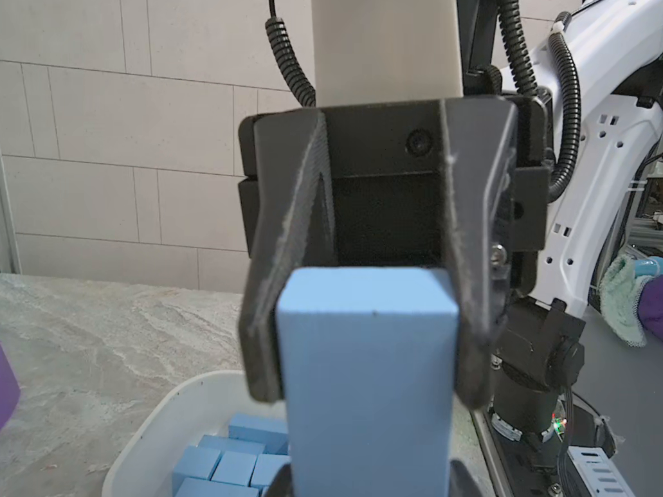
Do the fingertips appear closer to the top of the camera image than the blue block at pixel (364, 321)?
No
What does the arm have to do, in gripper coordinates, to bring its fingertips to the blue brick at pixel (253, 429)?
4.3 inches to the left, then 9.3 inches down, then 8.2 inches forward
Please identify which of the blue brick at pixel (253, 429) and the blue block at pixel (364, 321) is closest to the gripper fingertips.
The blue block
